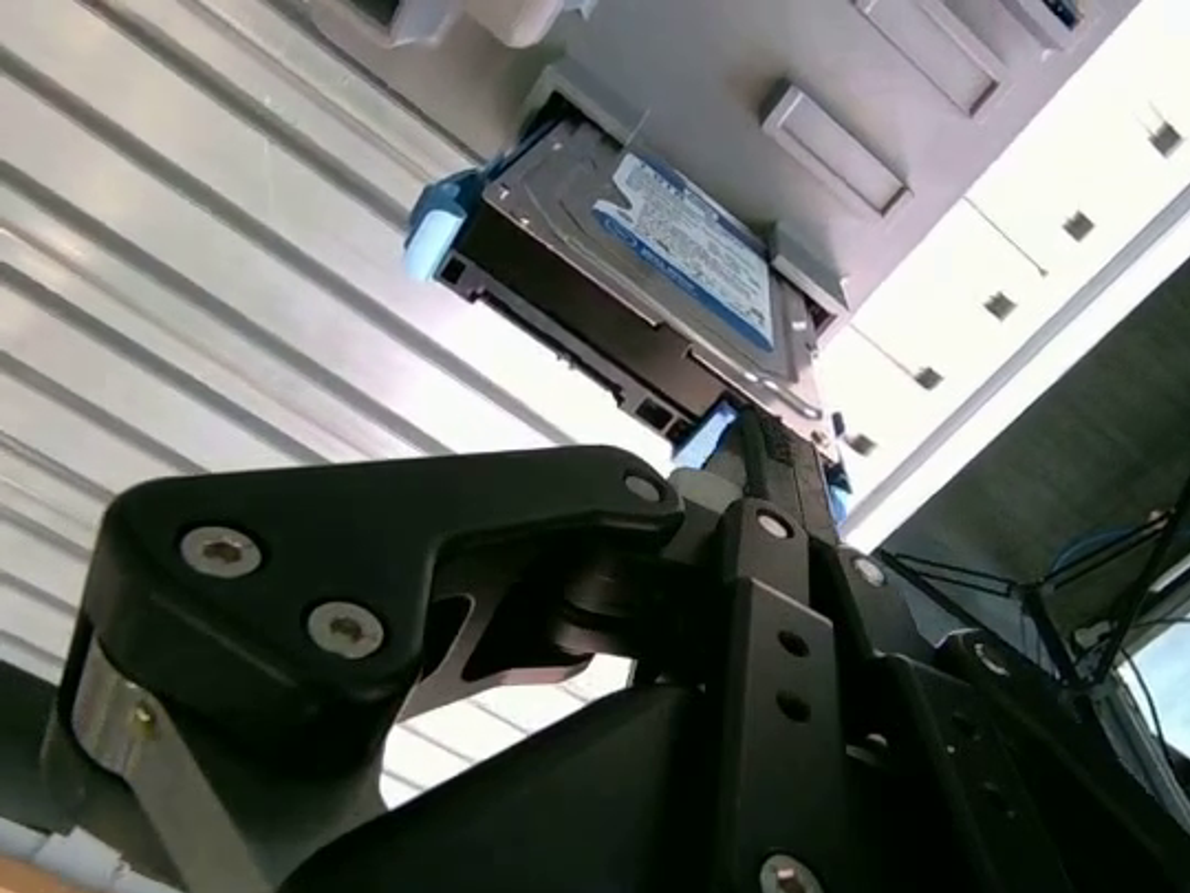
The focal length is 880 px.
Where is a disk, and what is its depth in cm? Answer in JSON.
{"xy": [664, 245], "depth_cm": 23.5}
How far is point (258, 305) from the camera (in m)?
0.352
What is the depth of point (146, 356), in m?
0.365
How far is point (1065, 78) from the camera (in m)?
0.295
